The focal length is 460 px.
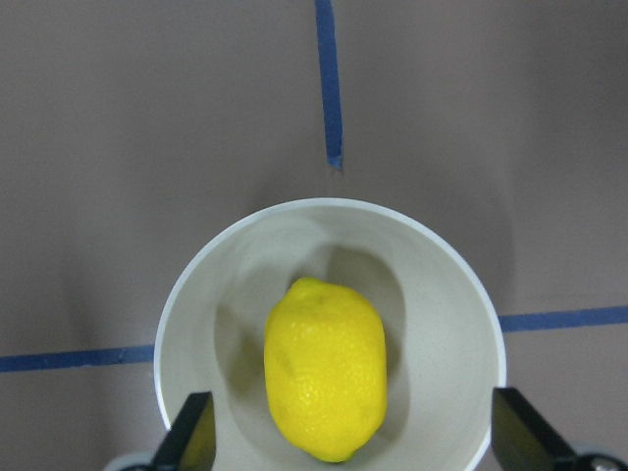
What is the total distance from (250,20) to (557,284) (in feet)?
0.74

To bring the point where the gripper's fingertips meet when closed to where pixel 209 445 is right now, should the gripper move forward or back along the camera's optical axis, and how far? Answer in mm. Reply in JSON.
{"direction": "back", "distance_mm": 21}

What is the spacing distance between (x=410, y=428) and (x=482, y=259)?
10.0cm

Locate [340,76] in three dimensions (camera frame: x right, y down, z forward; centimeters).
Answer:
(1.4, -8.8, 25.3)

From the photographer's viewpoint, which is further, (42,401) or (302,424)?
(42,401)

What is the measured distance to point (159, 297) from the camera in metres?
0.27

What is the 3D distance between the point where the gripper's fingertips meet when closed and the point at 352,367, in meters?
0.05

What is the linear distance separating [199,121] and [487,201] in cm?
16.8

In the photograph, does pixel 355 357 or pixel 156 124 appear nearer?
pixel 355 357

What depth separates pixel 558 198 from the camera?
0.25 meters

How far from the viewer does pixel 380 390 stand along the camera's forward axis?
0.22 m

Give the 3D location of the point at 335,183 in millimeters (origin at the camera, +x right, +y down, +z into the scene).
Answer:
(11, -29, 259)

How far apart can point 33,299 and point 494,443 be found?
0.26 metres

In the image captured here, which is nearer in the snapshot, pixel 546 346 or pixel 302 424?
pixel 302 424

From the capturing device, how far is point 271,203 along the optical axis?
26.3 centimetres

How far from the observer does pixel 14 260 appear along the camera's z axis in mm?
274

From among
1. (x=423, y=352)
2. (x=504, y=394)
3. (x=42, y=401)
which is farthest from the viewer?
(x=42, y=401)

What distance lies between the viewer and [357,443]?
0.22 m

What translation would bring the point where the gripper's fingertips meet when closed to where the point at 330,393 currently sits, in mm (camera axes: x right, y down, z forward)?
(-5, 16, 51)

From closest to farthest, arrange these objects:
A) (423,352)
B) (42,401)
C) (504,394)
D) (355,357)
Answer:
1. (504,394)
2. (355,357)
3. (423,352)
4. (42,401)

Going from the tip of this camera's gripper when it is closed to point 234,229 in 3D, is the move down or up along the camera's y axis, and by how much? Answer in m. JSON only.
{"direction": "up", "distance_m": 0.060}

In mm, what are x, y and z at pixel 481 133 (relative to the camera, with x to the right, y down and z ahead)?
(91, -56, 251)

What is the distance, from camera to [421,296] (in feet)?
0.82

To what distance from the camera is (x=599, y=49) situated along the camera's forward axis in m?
0.24

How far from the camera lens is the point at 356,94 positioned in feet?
0.83

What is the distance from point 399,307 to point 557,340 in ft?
0.30

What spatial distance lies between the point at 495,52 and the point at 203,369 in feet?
0.75
